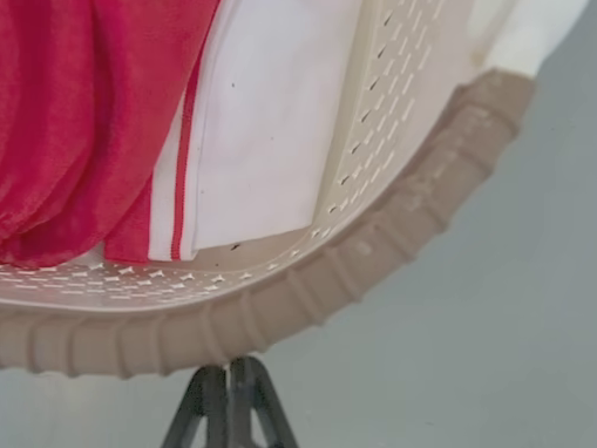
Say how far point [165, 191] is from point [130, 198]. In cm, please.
1.1 centimeters.
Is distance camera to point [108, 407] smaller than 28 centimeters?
Yes.
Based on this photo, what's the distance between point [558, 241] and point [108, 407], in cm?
18.4 centimeters.
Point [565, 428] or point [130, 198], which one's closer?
Point [130, 198].
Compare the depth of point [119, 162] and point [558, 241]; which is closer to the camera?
Point [119, 162].
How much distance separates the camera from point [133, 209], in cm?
16.2 centimeters.
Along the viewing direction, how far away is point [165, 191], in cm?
16.4 centimeters.
